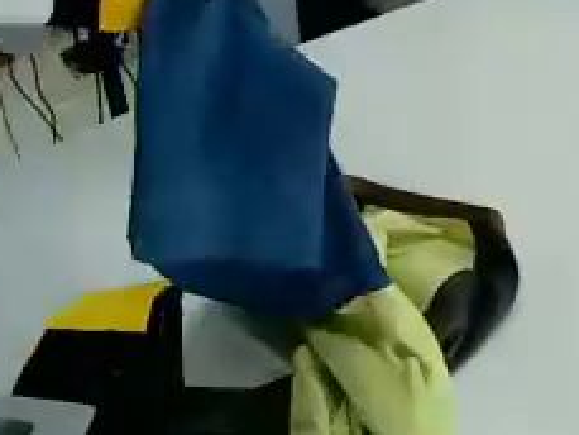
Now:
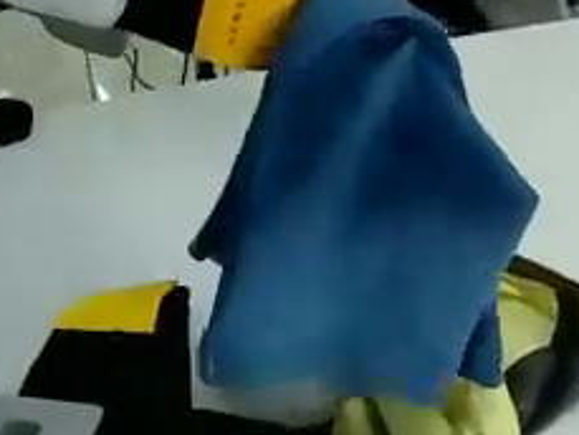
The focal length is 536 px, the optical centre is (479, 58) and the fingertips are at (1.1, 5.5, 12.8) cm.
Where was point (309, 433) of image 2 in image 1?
[274, 386]
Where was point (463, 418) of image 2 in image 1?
[381, 335]
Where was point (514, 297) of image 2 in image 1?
[435, 235]
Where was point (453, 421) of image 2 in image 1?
[373, 342]
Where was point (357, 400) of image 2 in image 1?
[301, 349]
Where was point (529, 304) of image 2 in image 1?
[449, 240]
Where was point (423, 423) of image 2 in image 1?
[347, 349]
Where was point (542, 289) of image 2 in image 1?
[457, 223]
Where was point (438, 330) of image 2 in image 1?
[298, 232]
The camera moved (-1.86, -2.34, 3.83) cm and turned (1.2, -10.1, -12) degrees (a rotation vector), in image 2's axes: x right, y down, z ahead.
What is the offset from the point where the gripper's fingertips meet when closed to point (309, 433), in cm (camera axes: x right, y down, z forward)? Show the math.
Same point in image 1: (274, 386)
Lens distortion: too large to triangulate
Depth by eye ≈ 19.6 cm
Right of the camera ≈ -7.9 cm
Down from the camera ≈ 17.6 cm
From the fingertips = (right, down, depth) − fingertips = (-7.9, 17.6, 19.6) − (1.1, 5.5, 12.8) = (-9.0, 12.1, 6.8) cm
Between the fingers? no
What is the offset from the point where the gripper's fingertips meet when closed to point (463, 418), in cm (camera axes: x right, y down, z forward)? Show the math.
Same point in image 1: (381, 335)
Lens distortion: too large to triangulate
Depth by eye ≈ 17.0 cm
Right of the camera ≈ -0.6 cm
Down from the camera ≈ 13.7 cm
From the fingertips = (right, down, depth) − fingertips = (-0.6, 13.7, 17.0) − (1.1, 5.5, 12.8) = (-1.7, 8.2, 4.2) cm
Between the fingers? no
